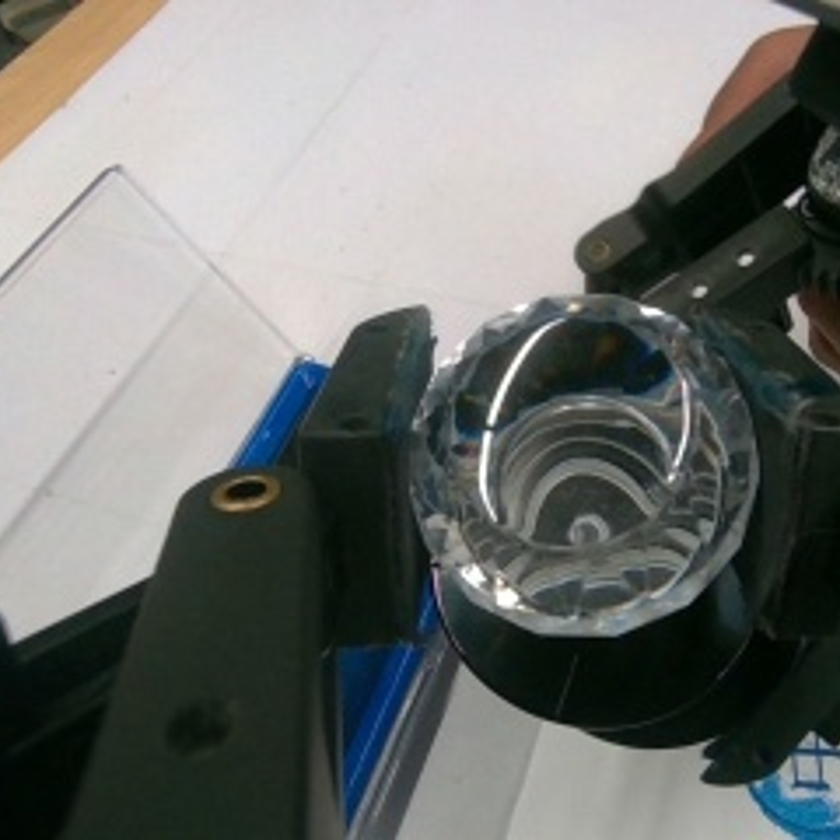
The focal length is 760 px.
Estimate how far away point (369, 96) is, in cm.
38.0
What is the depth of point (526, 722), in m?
0.208
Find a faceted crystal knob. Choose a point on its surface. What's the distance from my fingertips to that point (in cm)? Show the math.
Where the fingertips would meet: pixel (556, 388), depth ≈ 10.8 cm
Faceted crystal knob: pixel (565, 467), depth ≈ 9.4 cm
Ahead = object depth - fingertip depth = 9.4 - 10.8 = -1.4 cm
Right of the fingertips ≈ 0.1 cm
Down from the fingertips ≈ 1.0 cm
Straight-line distance = √(ahead² + right² + down²) = √((-1.4)² + 0.1² + 1.0²) = 1.7 cm
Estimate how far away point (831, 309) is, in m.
0.155
